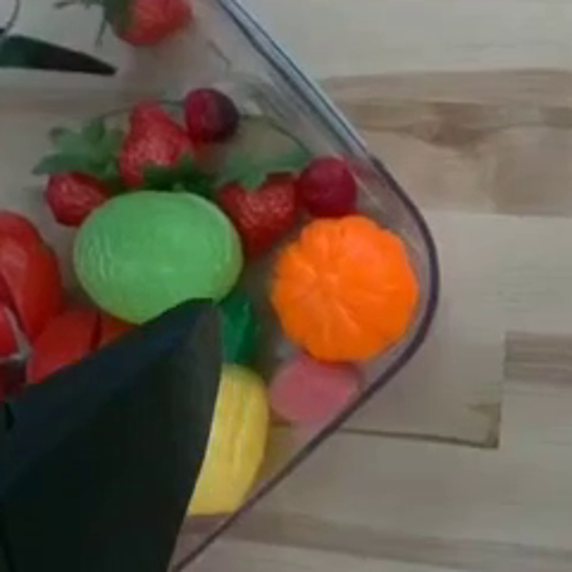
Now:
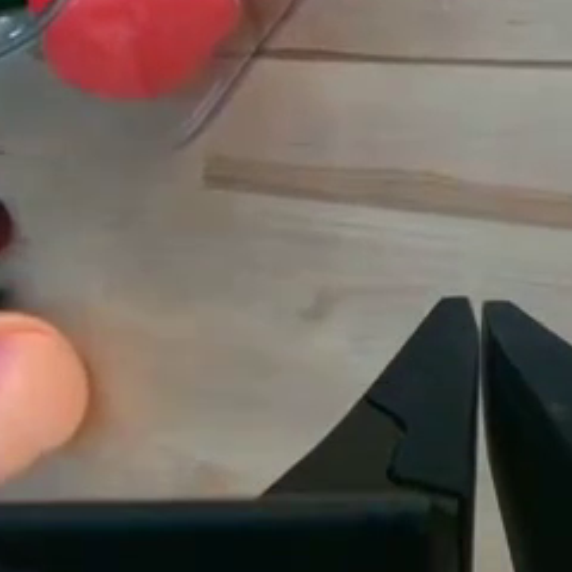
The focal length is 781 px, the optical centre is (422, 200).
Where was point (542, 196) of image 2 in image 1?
[382, 535]
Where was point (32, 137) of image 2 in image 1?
out of view
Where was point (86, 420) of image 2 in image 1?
out of view
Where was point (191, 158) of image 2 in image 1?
hidden
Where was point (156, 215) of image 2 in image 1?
hidden
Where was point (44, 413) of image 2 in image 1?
out of view
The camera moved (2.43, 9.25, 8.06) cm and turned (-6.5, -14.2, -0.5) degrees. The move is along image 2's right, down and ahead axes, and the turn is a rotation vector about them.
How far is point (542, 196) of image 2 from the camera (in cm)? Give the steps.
Same point in image 1: (382, 535)
Lens distortion: small
Without the rotation = (382, 535) rotated by (6.5, 14.2, 0.5) degrees = (573, 439)
Disparity in y = 439 - 196 = 243 px
Pixels from centre = 439 - 200 = 239 px
Depth = (focal length × move down - pixels from centre × move ahead) / disparity = (781 × 9.25 - 239 × 8.06) / 243 = (7224.25 - 1926.34) / 243 = 5297.91 / 243 = 21.8 cm
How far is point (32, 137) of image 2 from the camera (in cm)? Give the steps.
Same point in image 1: out of view, so can't triangulate
Depth by eye ≈ 29.0 cm
